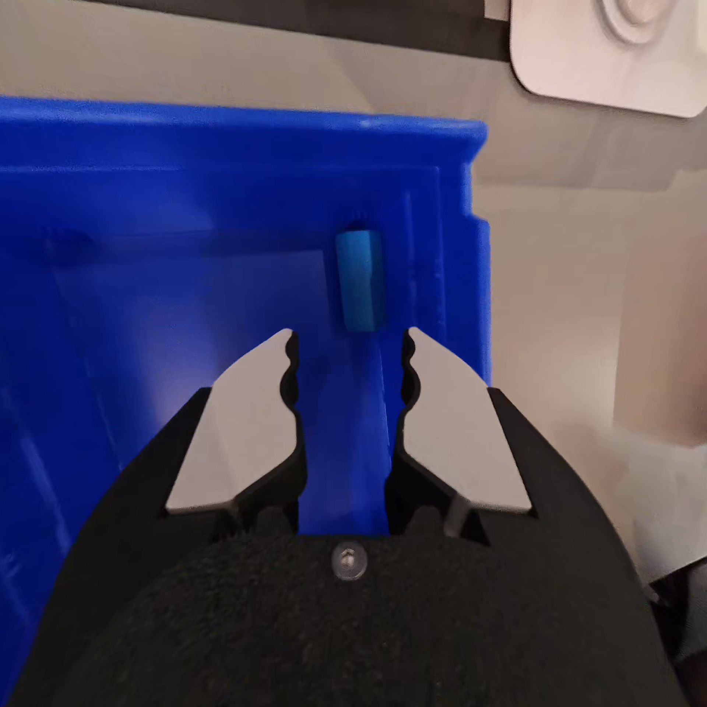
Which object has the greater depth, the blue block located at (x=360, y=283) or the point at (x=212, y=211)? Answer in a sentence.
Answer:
It would be the blue block located at (x=360, y=283).
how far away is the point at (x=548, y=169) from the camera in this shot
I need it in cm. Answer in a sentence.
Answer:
Its depth is about 24 cm.
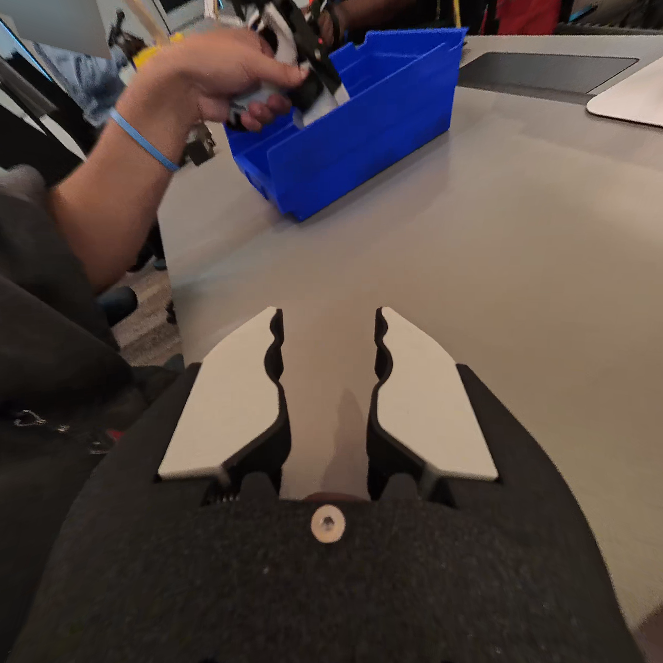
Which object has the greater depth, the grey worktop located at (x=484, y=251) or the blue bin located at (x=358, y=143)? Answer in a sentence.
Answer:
It would be the blue bin.
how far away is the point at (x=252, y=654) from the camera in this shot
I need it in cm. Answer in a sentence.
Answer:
Its depth is about 4 cm.
